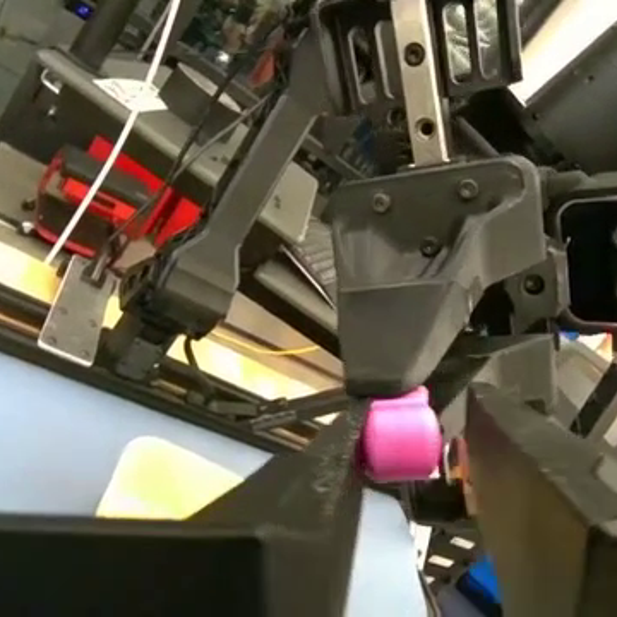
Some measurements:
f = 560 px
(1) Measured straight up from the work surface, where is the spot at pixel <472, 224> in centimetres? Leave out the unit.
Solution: 34.6
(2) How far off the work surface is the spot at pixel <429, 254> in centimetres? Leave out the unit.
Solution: 33.2
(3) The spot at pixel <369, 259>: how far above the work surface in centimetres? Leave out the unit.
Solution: 32.1
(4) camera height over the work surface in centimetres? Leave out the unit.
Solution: 35.3
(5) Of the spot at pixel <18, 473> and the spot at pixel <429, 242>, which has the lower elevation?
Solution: spot at pixel <18, 473>
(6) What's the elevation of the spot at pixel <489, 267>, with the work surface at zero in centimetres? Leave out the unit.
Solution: 34.0
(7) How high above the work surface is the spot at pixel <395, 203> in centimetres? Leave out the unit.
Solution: 33.6
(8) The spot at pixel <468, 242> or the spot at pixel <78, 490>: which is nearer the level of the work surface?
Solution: spot at pixel <78, 490>
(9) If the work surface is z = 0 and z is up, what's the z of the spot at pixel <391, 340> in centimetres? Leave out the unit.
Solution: 31.7
